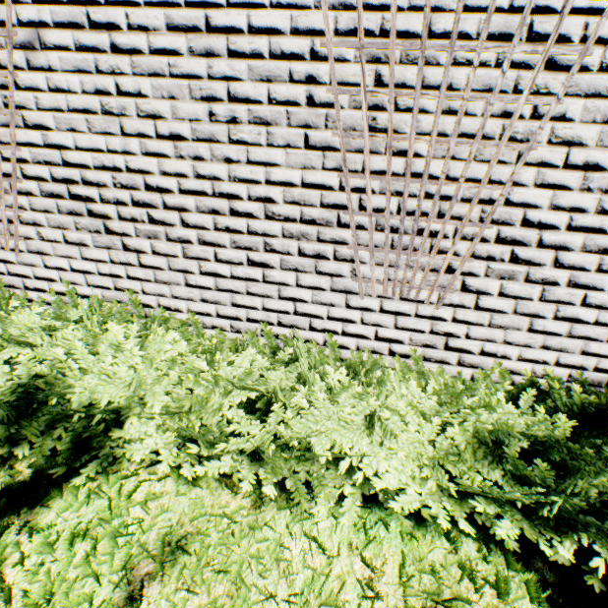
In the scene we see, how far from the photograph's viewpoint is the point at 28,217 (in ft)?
8.35

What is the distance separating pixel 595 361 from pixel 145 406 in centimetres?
310

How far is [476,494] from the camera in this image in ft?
6.37

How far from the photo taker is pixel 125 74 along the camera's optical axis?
205 cm

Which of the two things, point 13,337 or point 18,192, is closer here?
point 13,337

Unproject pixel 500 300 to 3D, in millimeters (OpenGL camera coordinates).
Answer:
(1350, 23, -2155)

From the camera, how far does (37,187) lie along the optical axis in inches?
95.9

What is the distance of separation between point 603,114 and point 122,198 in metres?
3.06

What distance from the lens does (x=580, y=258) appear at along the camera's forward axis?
1979mm

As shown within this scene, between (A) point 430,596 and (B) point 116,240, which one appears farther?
(B) point 116,240

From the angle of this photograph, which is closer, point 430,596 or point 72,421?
point 430,596

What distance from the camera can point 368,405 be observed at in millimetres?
1856

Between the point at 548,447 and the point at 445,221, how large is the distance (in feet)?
4.88

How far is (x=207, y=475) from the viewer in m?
1.86

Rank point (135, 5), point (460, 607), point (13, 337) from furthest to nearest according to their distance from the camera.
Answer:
point (13, 337) > point (135, 5) > point (460, 607)

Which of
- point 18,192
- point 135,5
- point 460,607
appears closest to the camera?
point 460,607

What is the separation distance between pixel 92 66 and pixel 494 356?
3.39 meters

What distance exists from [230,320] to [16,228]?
1.88m

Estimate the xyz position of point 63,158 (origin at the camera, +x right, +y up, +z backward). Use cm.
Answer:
(-176, 106, -232)

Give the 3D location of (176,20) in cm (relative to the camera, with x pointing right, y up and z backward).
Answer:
(-76, 170, -189)

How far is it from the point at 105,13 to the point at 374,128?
179 cm

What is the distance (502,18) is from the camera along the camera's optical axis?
5.39 ft

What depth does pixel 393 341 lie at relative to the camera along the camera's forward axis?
240 cm
